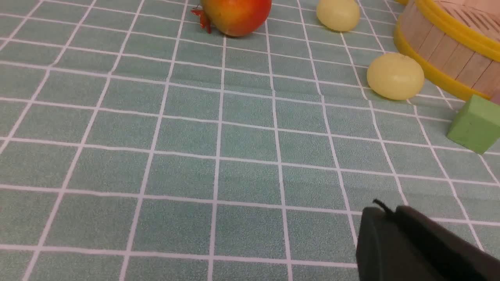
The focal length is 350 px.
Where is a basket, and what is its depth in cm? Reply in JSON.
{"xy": [447, 31], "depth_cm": 35.9}
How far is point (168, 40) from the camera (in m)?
0.353
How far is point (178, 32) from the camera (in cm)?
36.7
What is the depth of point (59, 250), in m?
0.196
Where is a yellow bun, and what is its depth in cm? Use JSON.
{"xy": [337, 12], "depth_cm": 41.1}
